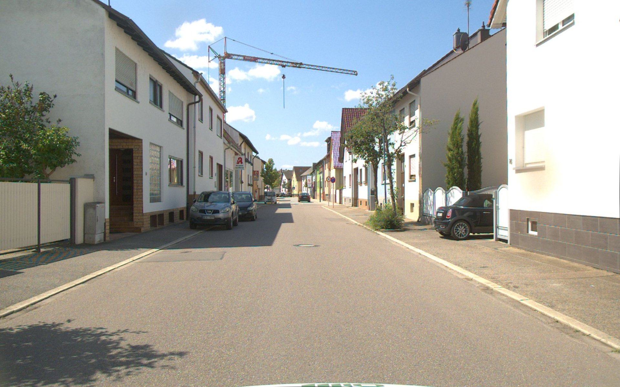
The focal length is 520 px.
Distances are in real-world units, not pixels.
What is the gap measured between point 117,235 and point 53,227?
14.0 feet

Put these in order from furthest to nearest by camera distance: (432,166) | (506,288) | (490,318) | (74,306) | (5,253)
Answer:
(432,166) > (5,253) > (506,288) > (74,306) > (490,318)

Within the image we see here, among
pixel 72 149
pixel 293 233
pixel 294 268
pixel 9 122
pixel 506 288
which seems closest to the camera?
pixel 506 288

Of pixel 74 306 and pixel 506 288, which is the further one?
pixel 506 288

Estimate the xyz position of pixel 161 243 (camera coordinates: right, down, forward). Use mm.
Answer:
(-4670, 1553, 15833)

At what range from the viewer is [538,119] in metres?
13.1

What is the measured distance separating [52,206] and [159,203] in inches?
328

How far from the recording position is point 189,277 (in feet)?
31.0

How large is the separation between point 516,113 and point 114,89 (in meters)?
11.9

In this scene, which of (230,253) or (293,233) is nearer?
(230,253)

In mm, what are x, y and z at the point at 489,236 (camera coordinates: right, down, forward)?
(5711, 1445, 17080)

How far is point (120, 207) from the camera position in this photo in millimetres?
20106

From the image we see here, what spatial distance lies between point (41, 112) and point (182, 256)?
632 centimetres

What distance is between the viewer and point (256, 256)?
1224cm

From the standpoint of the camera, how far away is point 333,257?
1221cm

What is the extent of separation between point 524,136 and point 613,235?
466 cm

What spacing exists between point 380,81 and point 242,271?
13.2 metres

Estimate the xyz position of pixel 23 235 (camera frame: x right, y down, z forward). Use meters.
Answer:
(-6.72, 1.00, 11.99)

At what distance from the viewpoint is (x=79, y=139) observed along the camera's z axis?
15.5 meters

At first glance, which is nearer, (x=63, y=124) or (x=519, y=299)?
(x=519, y=299)

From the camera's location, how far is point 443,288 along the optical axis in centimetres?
839

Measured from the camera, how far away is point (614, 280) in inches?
346

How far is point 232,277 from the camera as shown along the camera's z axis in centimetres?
932
